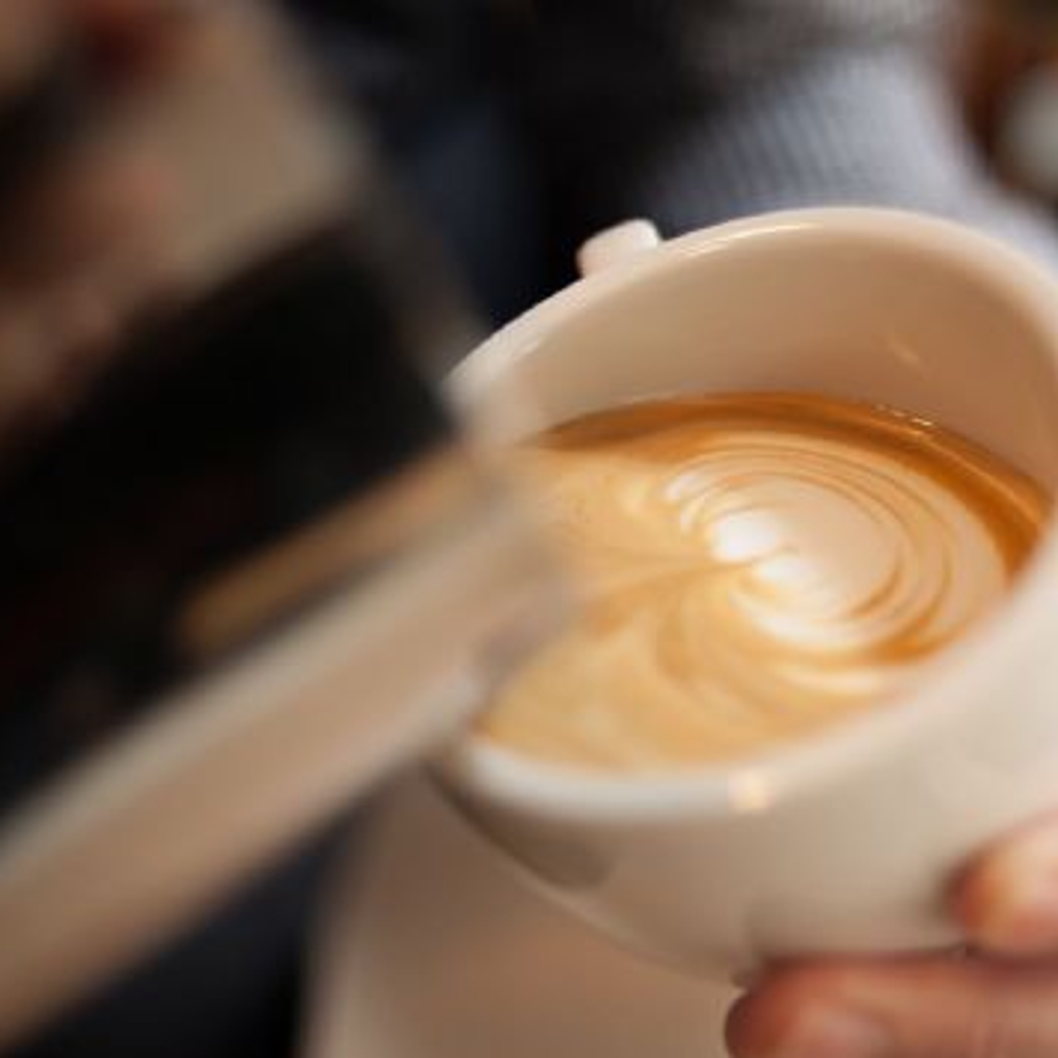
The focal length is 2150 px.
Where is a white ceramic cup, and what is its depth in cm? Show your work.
Location: (961, 714)
Opposite edges: (789, 952), (890, 215)
Apparent span = √((890 − 789)² + (952 − 215)²) = 744 px
Physical span ≈ 9.8 cm
Distance from the camera = focal length × physical span / apparent span = 2150 × 9.8 / 744 = 28.3 cm
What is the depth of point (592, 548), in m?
0.33
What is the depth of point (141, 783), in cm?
22.9
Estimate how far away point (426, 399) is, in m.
0.23
